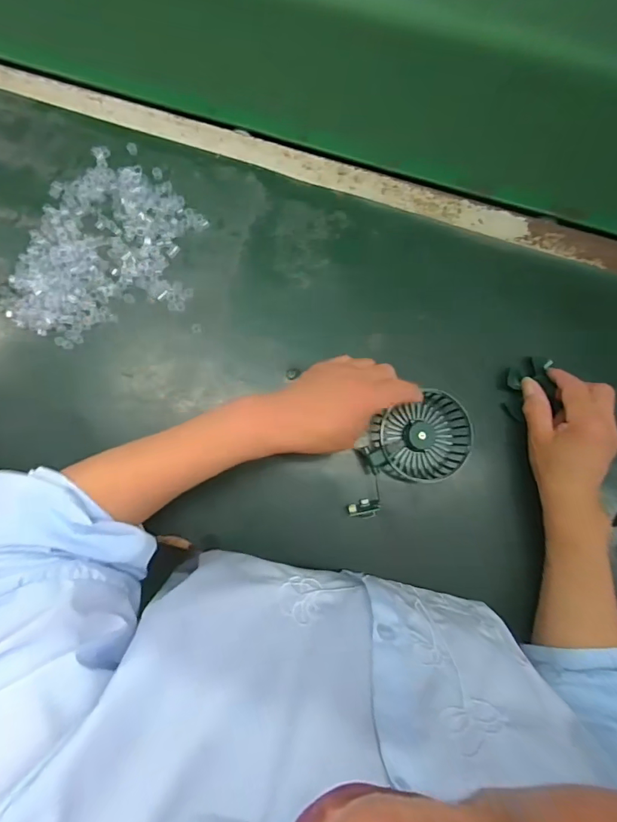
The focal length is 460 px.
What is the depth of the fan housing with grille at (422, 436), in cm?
46.2
